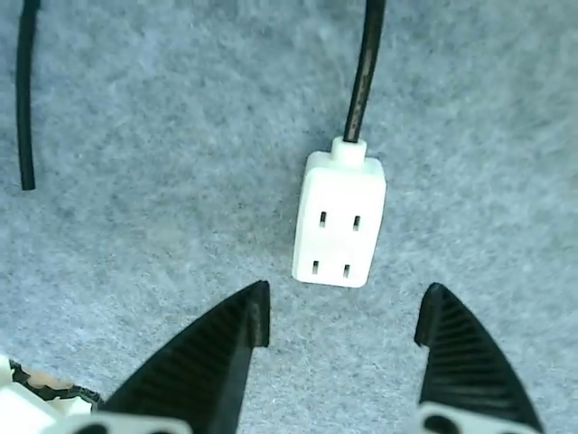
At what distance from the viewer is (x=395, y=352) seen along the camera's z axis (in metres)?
0.203

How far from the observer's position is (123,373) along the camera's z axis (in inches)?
9.24

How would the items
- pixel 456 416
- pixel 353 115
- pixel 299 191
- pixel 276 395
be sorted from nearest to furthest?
1. pixel 456 416
2. pixel 353 115
3. pixel 299 191
4. pixel 276 395

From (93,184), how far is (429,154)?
139mm

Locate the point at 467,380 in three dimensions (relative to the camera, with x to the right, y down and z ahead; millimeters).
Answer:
(36, 35, 89)

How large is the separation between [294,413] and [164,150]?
0.166m

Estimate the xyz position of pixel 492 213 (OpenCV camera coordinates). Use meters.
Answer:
(0.075, -0.002, 0.160)

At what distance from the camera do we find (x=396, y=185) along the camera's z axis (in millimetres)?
158

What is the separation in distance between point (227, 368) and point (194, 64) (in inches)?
4.14

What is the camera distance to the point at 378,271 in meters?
0.180

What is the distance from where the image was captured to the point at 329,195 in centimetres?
13.8

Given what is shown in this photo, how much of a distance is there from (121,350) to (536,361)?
213 millimetres

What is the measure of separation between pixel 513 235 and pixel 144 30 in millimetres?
158

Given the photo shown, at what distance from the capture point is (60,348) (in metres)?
0.229

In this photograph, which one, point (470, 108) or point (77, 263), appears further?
point (77, 263)

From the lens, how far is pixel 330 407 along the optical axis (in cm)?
22.9

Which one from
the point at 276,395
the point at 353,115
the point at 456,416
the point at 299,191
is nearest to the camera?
the point at 456,416

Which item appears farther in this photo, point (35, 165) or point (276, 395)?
point (276, 395)

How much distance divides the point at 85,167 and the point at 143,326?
0.090 m

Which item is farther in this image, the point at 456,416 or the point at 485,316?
the point at 485,316

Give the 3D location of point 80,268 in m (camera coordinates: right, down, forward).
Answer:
(-0.107, 0.024, 0.199)

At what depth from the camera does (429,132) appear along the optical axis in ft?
0.482

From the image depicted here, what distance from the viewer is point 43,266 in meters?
0.201
